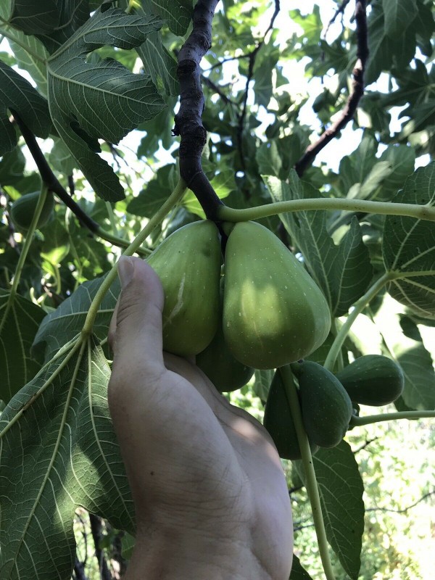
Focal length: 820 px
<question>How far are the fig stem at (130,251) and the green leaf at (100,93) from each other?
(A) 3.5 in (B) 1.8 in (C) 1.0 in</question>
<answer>A</answer>
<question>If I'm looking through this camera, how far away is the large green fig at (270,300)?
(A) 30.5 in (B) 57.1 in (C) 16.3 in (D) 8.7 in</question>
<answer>C</answer>
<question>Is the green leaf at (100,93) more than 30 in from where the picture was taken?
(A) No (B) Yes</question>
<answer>A</answer>
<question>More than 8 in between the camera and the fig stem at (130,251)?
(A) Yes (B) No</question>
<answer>A</answer>
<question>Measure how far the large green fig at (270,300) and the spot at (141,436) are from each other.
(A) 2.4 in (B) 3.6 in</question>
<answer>B</answer>
